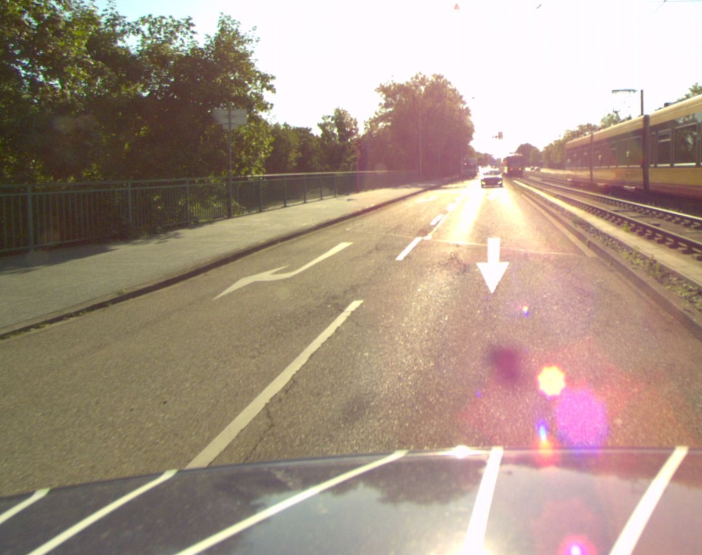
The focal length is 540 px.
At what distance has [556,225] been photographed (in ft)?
44.8

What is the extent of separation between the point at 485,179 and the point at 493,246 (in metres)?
32.2

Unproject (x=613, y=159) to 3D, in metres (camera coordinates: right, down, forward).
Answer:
(12.47, -5.36, 23.45)

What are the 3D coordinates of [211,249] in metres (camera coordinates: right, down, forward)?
(-2.70, -0.68, 12.66)

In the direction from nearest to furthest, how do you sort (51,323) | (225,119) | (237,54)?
(51,323) → (225,119) → (237,54)

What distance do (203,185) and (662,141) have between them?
16085 mm

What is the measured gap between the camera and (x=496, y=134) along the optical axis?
2691 inches

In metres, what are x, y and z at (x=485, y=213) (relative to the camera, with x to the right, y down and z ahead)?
(4.67, -2.10, 18.39)

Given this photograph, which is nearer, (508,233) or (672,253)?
(672,253)

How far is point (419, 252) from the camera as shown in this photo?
1091cm

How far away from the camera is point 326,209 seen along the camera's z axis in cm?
2209

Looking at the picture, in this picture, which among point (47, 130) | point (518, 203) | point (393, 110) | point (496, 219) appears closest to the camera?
point (47, 130)

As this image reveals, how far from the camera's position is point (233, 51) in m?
19.8

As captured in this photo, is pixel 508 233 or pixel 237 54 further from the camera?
pixel 237 54

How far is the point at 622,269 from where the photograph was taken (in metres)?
7.10

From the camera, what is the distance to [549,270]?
27.1ft

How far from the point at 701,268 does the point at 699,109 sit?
8539mm

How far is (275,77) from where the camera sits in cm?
2156

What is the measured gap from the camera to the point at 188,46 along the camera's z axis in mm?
19466

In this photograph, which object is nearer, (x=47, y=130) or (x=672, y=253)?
(x=672, y=253)

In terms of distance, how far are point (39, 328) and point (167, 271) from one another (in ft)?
9.79

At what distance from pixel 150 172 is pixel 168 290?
1023 cm

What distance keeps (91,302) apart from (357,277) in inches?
136
